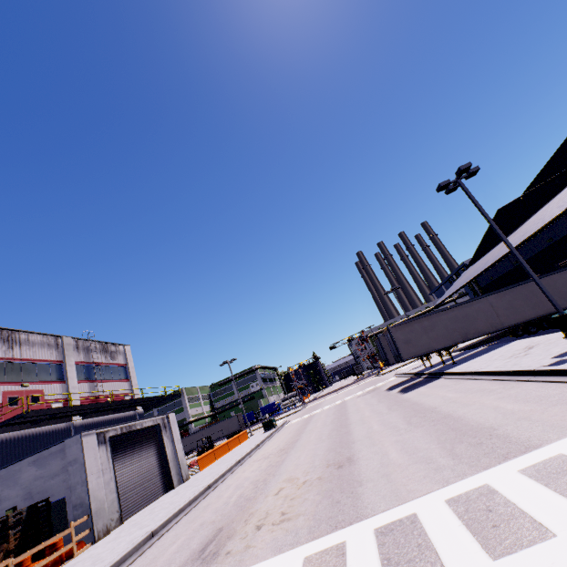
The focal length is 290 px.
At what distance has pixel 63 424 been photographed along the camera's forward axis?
2316cm

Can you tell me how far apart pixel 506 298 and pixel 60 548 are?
2969cm

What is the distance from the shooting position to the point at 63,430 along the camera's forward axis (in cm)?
2294

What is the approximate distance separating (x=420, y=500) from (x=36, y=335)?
29.7 meters

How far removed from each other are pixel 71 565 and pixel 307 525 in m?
11.2

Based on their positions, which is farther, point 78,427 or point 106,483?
point 78,427

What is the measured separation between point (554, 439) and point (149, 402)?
3399 cm

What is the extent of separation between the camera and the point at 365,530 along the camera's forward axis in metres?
5.47

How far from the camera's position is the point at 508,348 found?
1767cm

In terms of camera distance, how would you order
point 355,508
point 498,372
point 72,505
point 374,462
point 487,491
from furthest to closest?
point 72,505
point 498,372
point 374,462
point 355,508
point 487,491

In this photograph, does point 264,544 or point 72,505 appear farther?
point 72,505

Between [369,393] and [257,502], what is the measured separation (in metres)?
22.3

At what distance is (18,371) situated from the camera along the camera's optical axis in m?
21.8

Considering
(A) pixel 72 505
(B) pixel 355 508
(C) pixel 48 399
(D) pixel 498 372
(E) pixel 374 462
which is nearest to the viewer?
(B) pixel 355 508

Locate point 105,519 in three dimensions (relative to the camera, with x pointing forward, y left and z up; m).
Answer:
(14.28, 8.70, -11.55)

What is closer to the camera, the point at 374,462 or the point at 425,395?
the point at 374,462

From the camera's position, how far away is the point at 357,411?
68.4 feet

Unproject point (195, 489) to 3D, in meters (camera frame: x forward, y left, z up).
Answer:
(16.31, 4.91, -11.53)

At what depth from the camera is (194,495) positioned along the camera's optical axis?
47.4ft

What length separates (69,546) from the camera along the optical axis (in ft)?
40.4

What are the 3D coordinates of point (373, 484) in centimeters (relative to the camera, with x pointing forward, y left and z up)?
(738, -228, -511)

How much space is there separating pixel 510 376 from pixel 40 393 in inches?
1190

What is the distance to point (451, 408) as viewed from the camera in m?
11.1
